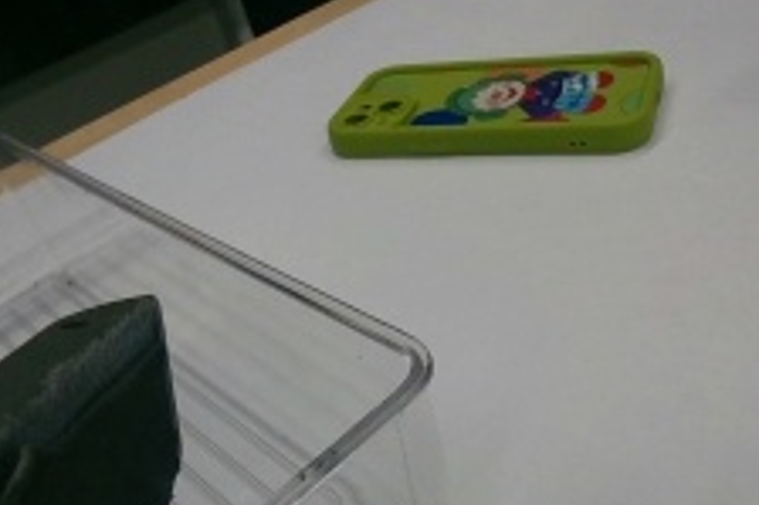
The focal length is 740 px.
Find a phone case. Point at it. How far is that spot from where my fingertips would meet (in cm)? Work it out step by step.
Where the fingertips would meet: at (517, 405), depth ≈ 11.2 cm
Phone case: at (567, 103), depth ≈ 32.5 cm
Forward = object depth - fingertip depth = 32.5 - 11.2 = 21.3 cm
Right of the fingertips ≈ 4.3 cm
Down from the fingertips ≈ -12.1 cm
Distance = √(forward² + right² + down²) = √(21.3² + 4.3² + (-12.1)²) = 24.9 cm
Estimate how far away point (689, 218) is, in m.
0.267
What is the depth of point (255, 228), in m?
0.318
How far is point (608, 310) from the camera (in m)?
0.238
